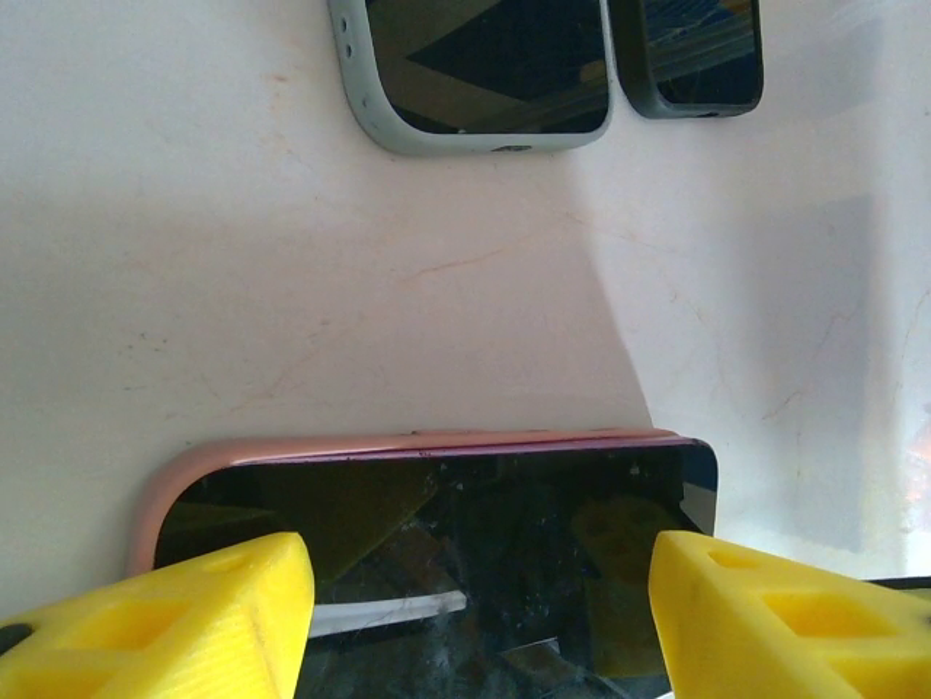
- the pink phone case near [160, 488] side relative to gripper (left/right): left
- vertical fingertip jog to the pink phone case near [160, 488] in wrist frame (inches; use signs: + is down): -0.5
